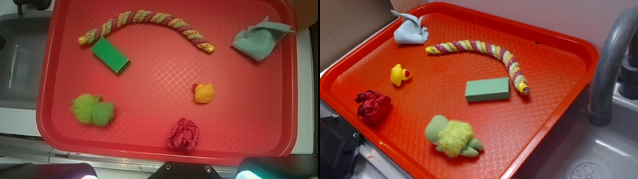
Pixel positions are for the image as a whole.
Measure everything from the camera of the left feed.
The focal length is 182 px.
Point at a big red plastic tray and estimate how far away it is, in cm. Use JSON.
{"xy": [171, 148], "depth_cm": 26.1}
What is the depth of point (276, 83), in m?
0.291
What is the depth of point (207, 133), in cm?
28.6
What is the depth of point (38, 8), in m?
0.312
